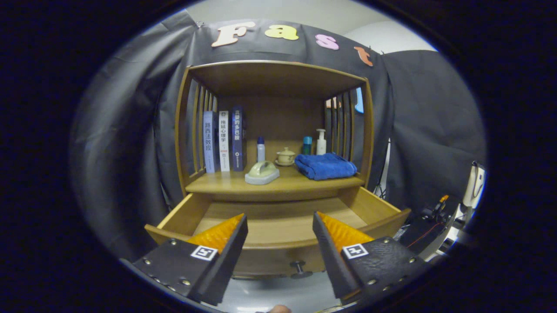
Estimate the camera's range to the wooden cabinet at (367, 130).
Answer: 37.0 cm.
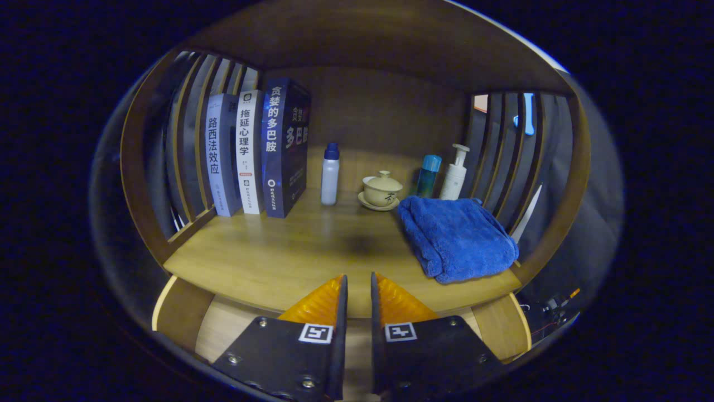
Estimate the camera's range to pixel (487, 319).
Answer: 20.2 cm.
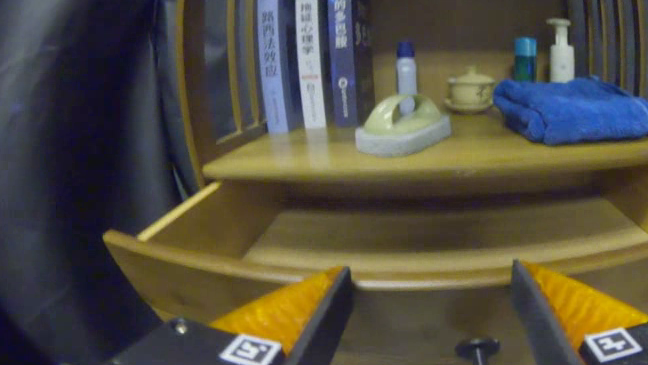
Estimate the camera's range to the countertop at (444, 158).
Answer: 29.0 cm.
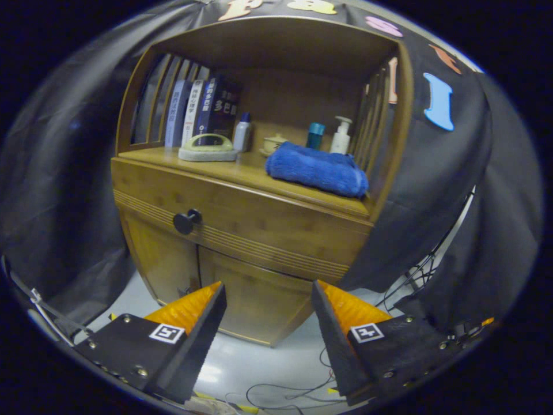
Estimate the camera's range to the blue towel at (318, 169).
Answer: 28.8 cm.
